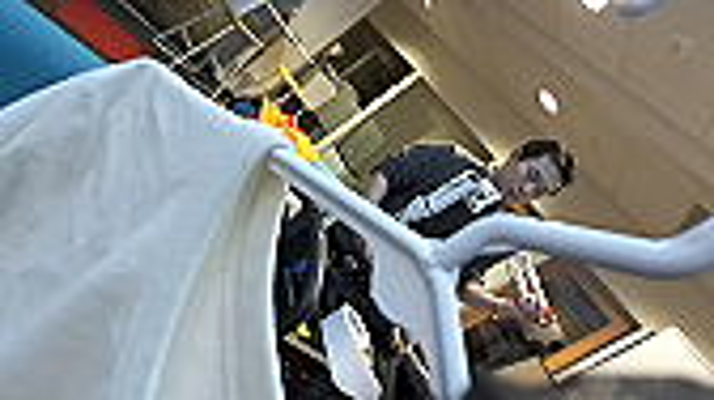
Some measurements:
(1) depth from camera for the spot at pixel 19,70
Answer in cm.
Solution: 65.5 cm.
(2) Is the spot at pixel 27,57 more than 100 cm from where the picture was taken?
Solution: no
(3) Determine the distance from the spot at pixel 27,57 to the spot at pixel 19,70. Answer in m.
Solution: I'd say 0.032 m.
